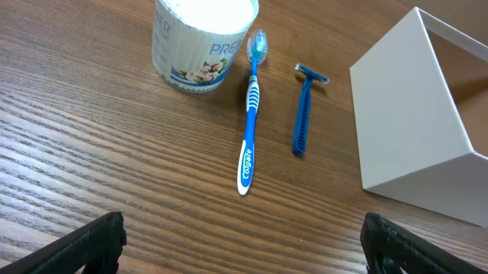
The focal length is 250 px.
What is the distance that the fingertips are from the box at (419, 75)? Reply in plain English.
Looks like 23.7 cm.

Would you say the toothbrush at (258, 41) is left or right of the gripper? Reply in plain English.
I'd say right.

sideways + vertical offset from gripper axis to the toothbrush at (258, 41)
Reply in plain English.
Move 1.5 cm to the right and 4.8 cm up.

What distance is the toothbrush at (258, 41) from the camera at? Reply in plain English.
Looks like 27.3 cm.

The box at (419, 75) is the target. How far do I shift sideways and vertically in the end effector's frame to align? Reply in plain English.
The sideways and vertical offset from the gripper's axis to the box at (419, 75) is 16.8 cm to the right and 2.3 cm up.

